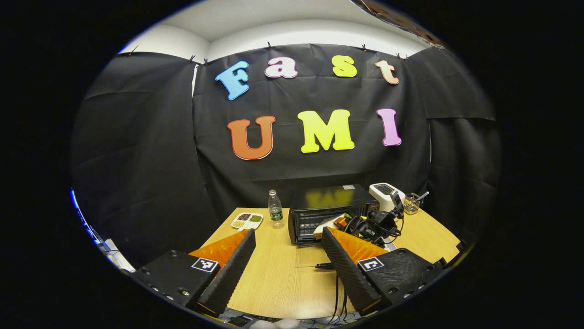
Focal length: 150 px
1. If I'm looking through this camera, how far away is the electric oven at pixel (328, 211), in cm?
Maybe 44.0 centimeters.
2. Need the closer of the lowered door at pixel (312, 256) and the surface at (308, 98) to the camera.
The lowered door at pixel (312, 256).
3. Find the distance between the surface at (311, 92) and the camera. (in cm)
Estimated at 79.3 centimeters.
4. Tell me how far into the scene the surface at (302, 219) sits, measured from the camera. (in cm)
Close to 59.1 centimeters.
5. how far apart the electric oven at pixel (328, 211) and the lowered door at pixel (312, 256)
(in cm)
That's roughly 20.0 centimeters.
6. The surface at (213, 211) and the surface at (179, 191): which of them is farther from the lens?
That's the surface at (213, 211).
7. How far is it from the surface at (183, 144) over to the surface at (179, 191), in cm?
About 31.4 centimeters.
